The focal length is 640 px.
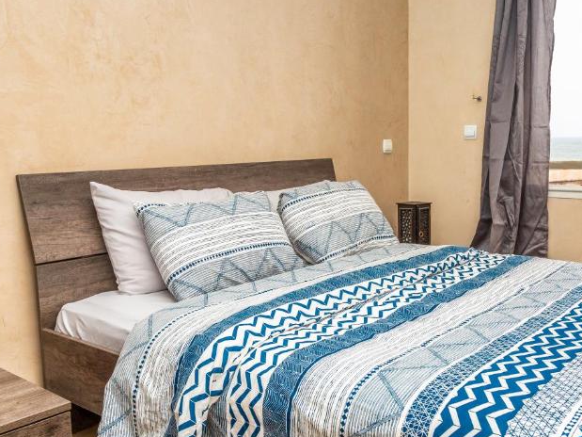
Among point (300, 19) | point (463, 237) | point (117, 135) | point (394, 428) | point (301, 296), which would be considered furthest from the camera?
point (463, 237)

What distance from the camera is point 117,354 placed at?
6.92 feet

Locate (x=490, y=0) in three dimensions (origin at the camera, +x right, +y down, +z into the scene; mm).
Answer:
(1193, -1300, 3822)

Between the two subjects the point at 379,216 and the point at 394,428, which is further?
the point at 379,216

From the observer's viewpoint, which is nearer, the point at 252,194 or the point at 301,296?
the point at 301,296

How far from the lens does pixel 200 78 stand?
2974 mm

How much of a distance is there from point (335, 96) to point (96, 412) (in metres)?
2.23

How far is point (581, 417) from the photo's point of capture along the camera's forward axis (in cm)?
126

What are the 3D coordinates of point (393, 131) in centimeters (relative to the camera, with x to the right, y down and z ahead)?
(67, -56, 416)

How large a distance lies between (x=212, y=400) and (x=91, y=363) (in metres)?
0.66

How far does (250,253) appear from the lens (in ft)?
8.12

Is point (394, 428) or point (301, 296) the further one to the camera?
point (301, 296)

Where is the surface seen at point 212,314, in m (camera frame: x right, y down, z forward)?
(-0.24, 0.30, 2.01)

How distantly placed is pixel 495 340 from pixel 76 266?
5.15 feet

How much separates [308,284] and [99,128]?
3.48ft

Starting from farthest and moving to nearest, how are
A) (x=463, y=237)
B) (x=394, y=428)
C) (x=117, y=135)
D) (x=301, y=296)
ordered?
(x=463, y=237)
(x=117, y=135)
(x=301, y=296)
(x=394, y=428)

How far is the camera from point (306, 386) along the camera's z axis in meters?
1.56

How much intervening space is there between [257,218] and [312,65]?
130 cm

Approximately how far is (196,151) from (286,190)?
0.45m

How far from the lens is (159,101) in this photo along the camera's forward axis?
2808 millimetres

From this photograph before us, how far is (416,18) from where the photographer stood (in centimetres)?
416

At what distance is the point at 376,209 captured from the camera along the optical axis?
3.13m

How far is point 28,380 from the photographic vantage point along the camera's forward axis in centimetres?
240
